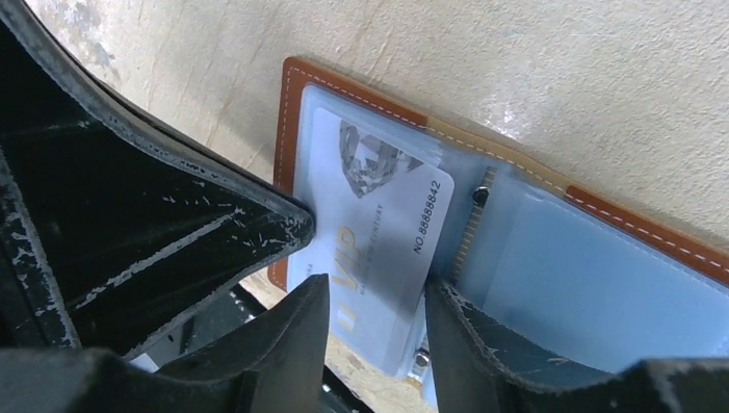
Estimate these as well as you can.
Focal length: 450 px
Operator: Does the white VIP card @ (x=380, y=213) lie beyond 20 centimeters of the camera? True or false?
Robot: False.
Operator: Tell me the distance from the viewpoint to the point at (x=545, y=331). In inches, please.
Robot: Roughly 5 inches.
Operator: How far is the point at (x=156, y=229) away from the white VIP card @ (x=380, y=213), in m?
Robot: Roughly 0.06 meters.
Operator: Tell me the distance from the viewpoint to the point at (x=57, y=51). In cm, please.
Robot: Roughly 8 centimeters.
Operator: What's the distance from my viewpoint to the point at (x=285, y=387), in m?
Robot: Roughly 0.08 meters.
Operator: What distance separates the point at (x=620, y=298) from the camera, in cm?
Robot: Roughly 11 centimeters.
